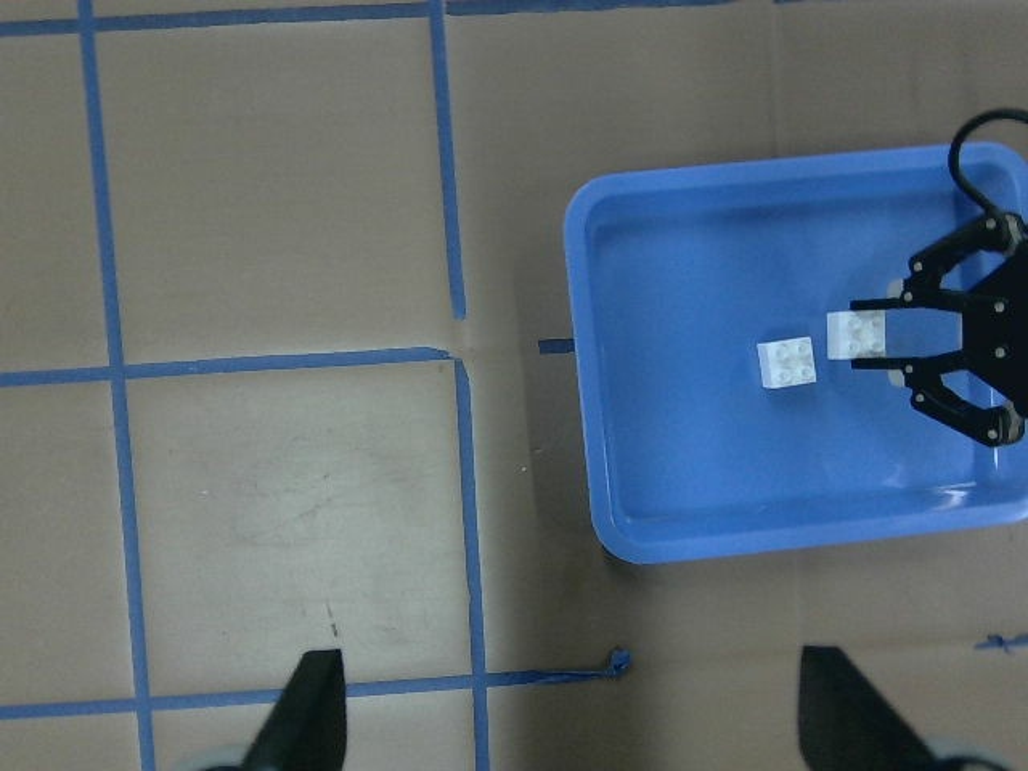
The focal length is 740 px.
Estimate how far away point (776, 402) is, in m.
0.547
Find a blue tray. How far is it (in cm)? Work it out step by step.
Pixel: (701, 264)
Edge pixels: (779, 162), (816, 545)
Size in the image = √((816 − 779)² + (545 − 162)²) = 385 px
True size ≈ 26.7 cm
Distance = focal length × true size ÷ size in the image = 740 × 26.7 ÷ 385 = 51.3 cm
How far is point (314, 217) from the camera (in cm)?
52.8
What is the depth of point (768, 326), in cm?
54.4
